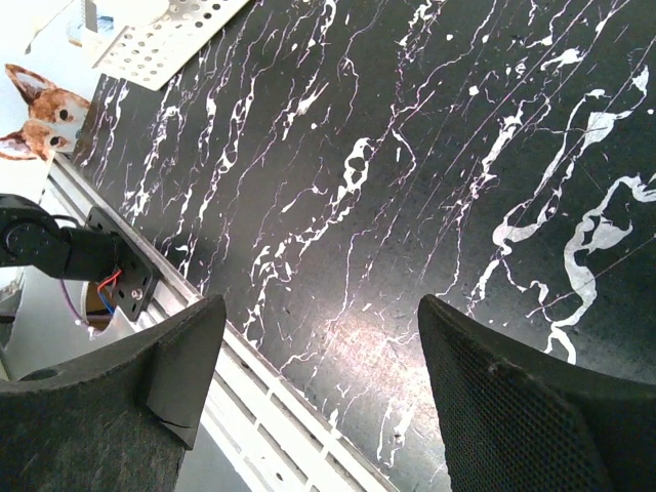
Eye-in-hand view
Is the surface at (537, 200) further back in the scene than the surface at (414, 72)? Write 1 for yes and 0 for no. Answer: 0
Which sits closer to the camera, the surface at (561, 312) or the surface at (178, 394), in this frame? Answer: The surface at (178, 394)
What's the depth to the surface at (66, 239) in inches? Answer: ~17.5 inches
